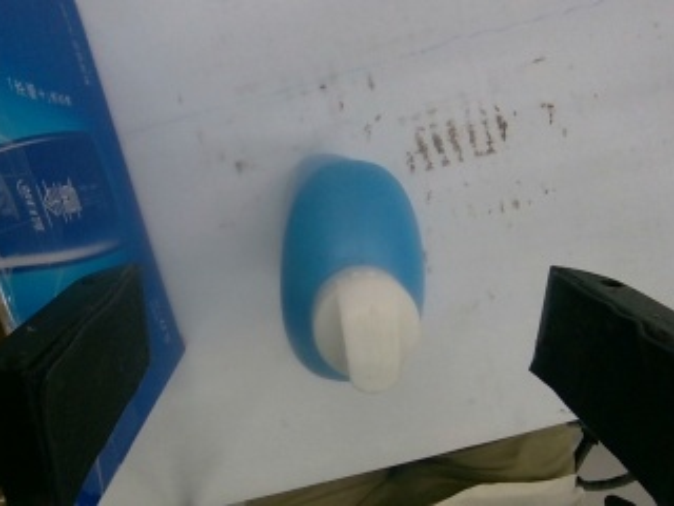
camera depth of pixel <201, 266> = 319 mm
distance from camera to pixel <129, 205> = 284 mm
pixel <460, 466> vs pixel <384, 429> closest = Pixel <384, 429>
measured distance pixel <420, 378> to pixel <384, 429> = 50 mm
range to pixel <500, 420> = 375 mm
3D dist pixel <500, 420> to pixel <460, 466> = 123 mm
